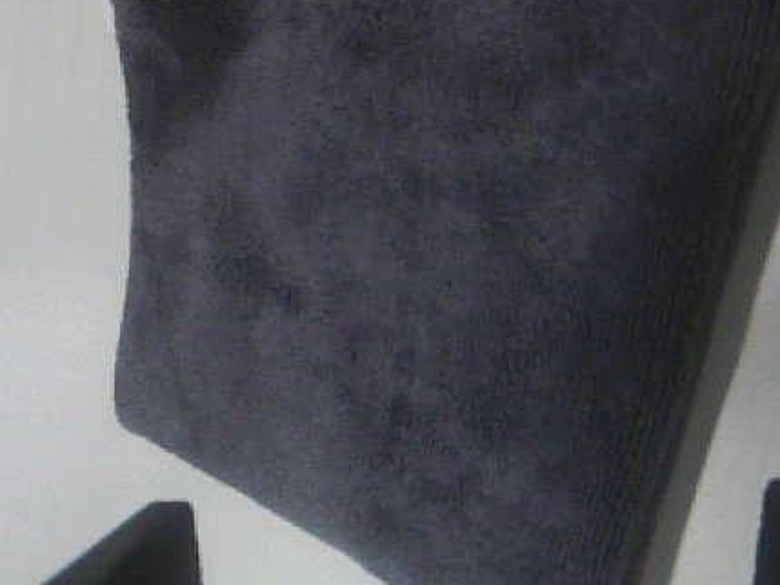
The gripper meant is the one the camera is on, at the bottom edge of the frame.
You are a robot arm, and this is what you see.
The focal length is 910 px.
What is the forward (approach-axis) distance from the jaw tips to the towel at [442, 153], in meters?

0.063 m ahead.

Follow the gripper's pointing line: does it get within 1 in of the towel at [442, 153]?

no

